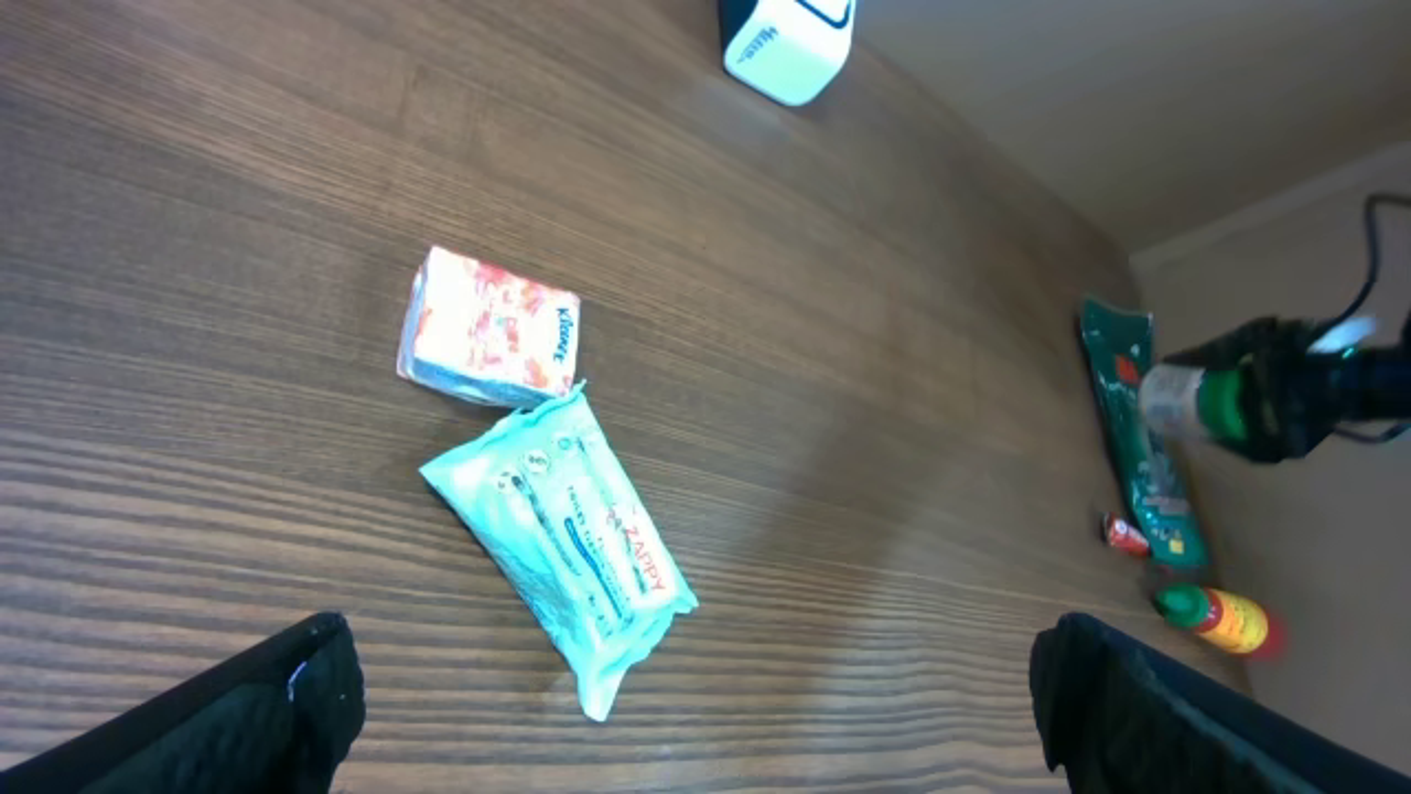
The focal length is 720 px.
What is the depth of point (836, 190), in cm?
56.8
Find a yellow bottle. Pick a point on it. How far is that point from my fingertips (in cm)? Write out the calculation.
Where the fingertips would meet: pixel (700, 652), depth ≈ 9.5 cm
Yellow bottle: pixel (1213, 618), depth ≈ 65.5 cm
Forward = object depth - fingertip depth = 65.5 - 9.5 = 56.0 cm
Right of the fingertips ≈ 46.9 cm
Down from the fingertips ≈ 17.0 cm
Straight-line distance = √(forward² + right² + down²) = √(56.0² + 46.9² + 17.0²) = 75.0 cm
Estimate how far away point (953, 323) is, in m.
0.619
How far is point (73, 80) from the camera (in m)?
0.262
